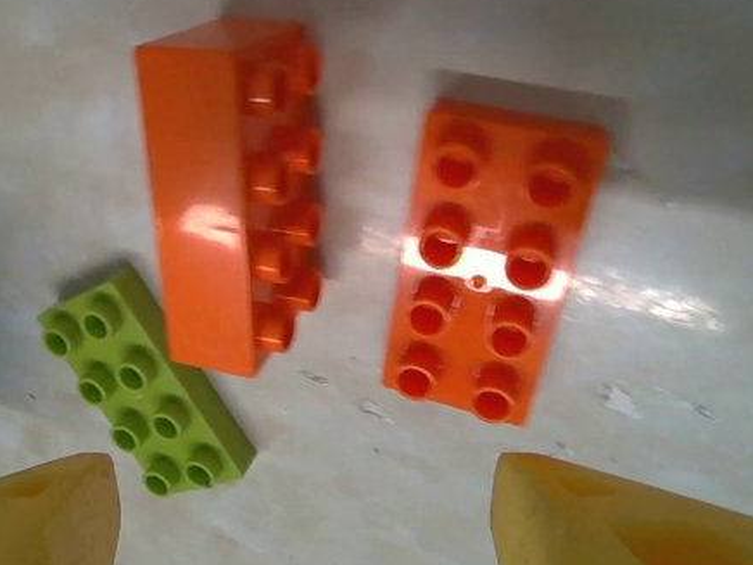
If the robot visits the green lego at (x=164, y=408) first and then the orange lego at (x=505, y=180), which way does it travel between them, right or left?
=> right
In 'from the camera, the orange lego at (x=505, y=180) is on the ___ of the green lego at (x=164, y=408)', which option is correct, right or left?
=> right
